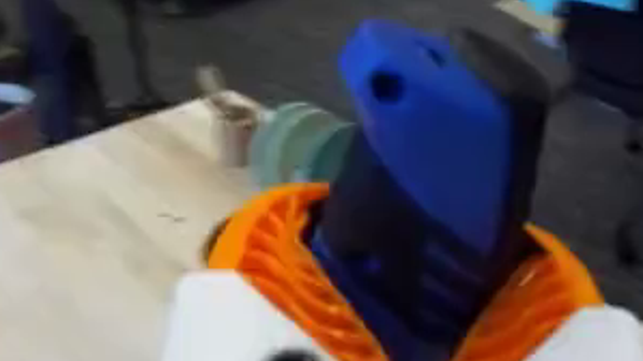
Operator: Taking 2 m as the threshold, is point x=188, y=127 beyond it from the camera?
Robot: no
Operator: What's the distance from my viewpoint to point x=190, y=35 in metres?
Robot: around 3.84 m
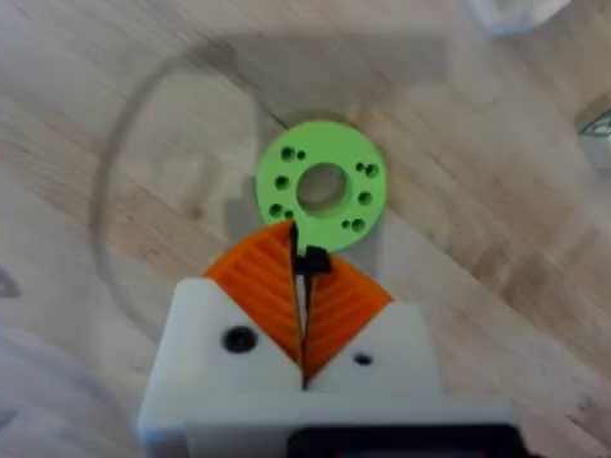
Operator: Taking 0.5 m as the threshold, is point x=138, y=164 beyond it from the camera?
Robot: no
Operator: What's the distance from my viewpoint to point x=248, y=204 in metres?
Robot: around 0.32 m
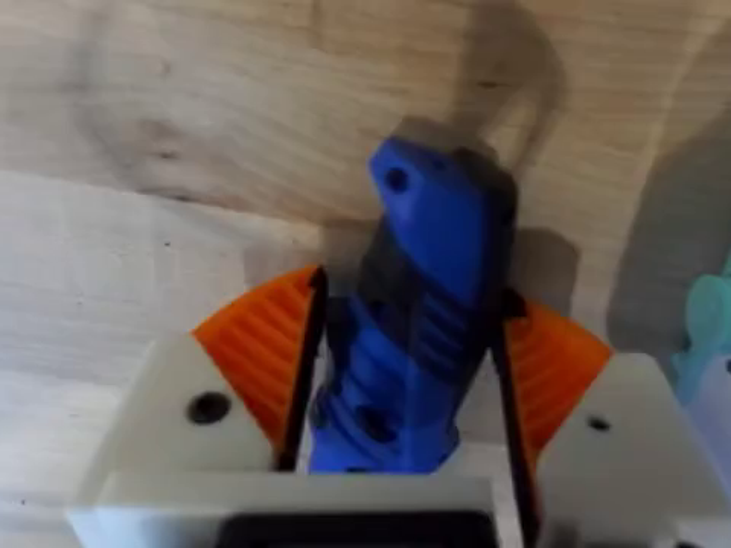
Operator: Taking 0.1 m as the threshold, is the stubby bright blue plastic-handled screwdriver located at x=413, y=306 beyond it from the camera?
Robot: yes
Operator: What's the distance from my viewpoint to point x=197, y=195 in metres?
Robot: around 0.19 m
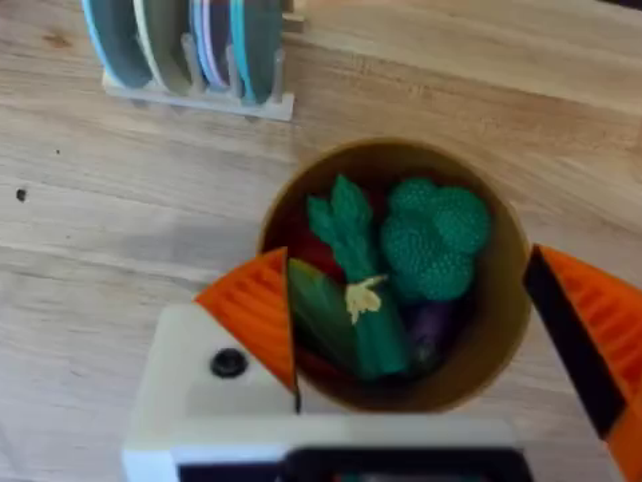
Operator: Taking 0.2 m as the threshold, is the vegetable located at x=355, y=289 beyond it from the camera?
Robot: yes
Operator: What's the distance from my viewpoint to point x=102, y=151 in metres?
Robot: around 0.32 m
